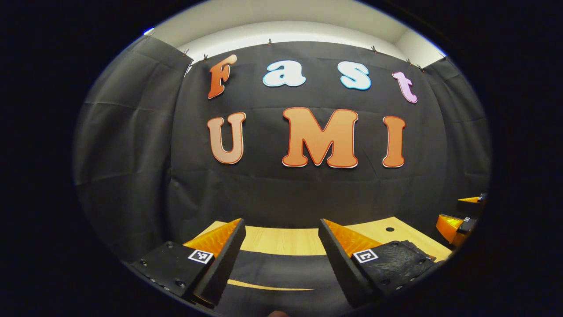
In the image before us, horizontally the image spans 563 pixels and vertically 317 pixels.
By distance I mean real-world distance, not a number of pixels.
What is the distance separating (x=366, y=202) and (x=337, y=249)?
2.209 feet

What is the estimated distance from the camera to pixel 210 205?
83.2 centimetres

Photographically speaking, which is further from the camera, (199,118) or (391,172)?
(199,118)

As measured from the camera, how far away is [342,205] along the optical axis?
0.650 m

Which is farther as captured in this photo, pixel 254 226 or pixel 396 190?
pixel 254 226

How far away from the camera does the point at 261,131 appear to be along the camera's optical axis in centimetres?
71.4

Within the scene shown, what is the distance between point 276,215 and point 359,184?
0.491 m

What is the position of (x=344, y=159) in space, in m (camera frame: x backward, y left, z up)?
(-0.621, -0.299, 0.013)

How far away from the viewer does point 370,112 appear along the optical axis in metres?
0.544

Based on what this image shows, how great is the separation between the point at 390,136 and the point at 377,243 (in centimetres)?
66.1

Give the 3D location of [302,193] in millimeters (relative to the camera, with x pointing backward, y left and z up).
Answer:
(-704, -107, -184)

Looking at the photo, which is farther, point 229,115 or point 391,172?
point 229,115

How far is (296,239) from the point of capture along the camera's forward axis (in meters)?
0.617

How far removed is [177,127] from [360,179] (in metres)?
1.169

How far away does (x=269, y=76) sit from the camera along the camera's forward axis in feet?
2.194

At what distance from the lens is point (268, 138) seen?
2.324 feet

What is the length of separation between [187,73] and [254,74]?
2.004 feet

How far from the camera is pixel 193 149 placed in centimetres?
79.0

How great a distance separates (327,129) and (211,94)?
2.551ft

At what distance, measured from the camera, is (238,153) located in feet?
2.466

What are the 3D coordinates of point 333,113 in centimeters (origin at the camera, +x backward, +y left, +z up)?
(-60.9, -25.1, 26.6)
